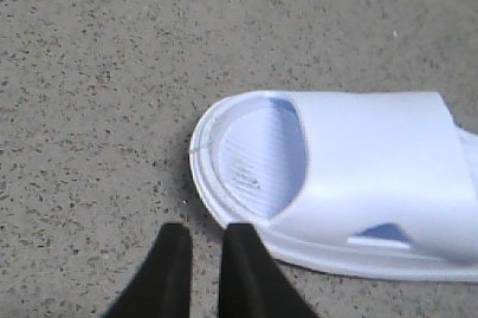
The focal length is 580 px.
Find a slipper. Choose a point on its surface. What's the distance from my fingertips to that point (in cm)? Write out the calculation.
Where the fingertips would meet: pixel (208, 265), depth ≈ 11.6 cm
Slipper: pixel (357, 185), depth ≈ 25.9 cm
Ahead = object depth - fingertip depth = 25.9 - 11.6 = 14.3 cm
Right of the fingertips ≈ 6.6 cm
Down from the fingertips ≈ 0.5 cm
Straight-line distance = √(ahead² + right² + down²) = √(14.3² + 6.6² + 0.5²) = 15.8 cm
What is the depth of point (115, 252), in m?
0.25
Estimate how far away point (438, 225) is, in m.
0.26
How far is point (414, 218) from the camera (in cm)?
25.9
